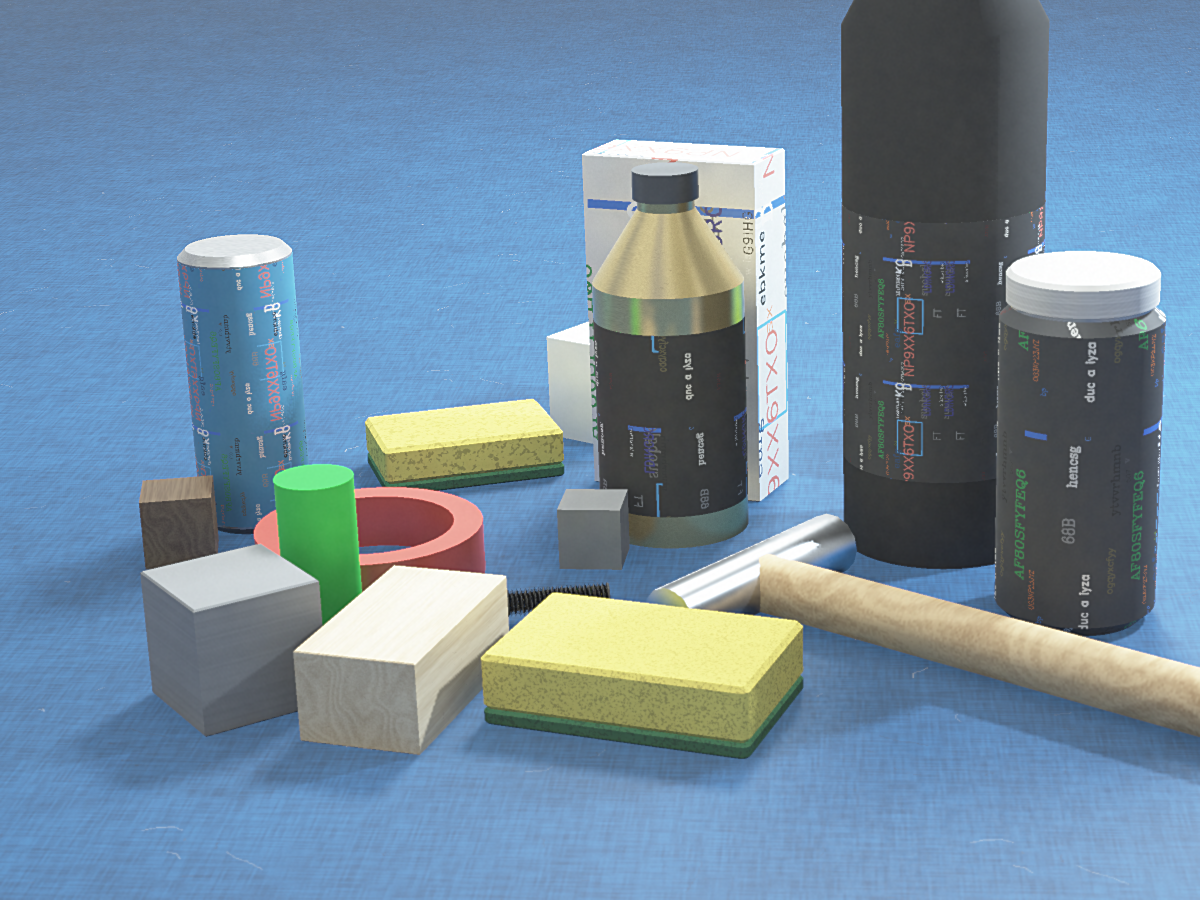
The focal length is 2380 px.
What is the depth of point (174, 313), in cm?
152.5
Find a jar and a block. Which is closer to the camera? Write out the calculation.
Jar: pixel (1079, 441), depth ≈ 93.6 cm
Block: pixel (178, 520), depth ≈ 107.6 cm
Depths: 93.6 < 107.6
Answer: jar
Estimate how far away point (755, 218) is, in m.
1.09
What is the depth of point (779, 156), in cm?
111.2
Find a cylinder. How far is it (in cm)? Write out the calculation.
Position in the image: (321, 530)
Edge pixels: (279, 548), (357, 541)
Size in pixels = sqrt((357 - 279)^2 + (548 - 541)^2) = 78 px
Physical size ≈ 3.2 cm
Depth = focal length * physical size / size in pixels = 2380 * 3.2 / 78 = 97.6 cm
